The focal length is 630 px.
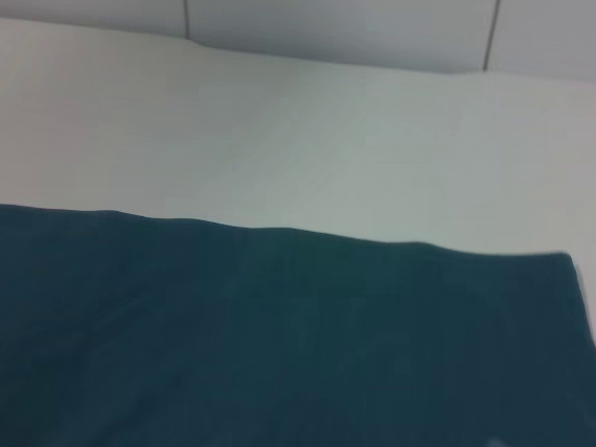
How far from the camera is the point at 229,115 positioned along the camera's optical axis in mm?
679

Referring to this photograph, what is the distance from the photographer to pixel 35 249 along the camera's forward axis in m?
0.47

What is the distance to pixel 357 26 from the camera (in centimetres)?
80.3

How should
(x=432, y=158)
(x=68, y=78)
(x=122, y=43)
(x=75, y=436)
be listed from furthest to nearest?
(x=122, y=43) > (x=68, y=78) > (x=432, y=158) > (x=75, y=436)

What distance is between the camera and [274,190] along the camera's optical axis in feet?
1.81

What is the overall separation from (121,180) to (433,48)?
44.0 centimetres

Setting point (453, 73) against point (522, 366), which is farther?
point (453, 73)

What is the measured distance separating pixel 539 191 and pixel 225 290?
0.984ft

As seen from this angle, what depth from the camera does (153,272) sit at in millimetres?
453

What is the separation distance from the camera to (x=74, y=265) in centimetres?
45.7

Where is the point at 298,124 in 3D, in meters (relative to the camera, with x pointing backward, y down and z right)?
(-0.664, -0.104, 0.001)

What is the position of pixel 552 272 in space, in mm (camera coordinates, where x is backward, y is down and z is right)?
(-463, 35, 186)

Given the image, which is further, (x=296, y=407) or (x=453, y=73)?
(x=453, y=73)

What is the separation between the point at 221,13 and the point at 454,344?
0.60 m

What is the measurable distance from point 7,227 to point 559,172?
0.48 meters

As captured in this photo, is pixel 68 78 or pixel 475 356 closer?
pixel 475 356

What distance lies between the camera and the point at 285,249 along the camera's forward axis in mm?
480

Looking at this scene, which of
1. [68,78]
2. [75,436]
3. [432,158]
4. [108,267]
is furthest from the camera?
[68,78]

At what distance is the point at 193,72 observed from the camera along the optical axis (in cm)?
77.9

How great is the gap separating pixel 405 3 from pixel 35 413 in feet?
2.05

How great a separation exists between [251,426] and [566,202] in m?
0.35

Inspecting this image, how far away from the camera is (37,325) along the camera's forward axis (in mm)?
408

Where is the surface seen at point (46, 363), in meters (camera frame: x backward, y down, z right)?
(-0.381, 0.083, -0.149)
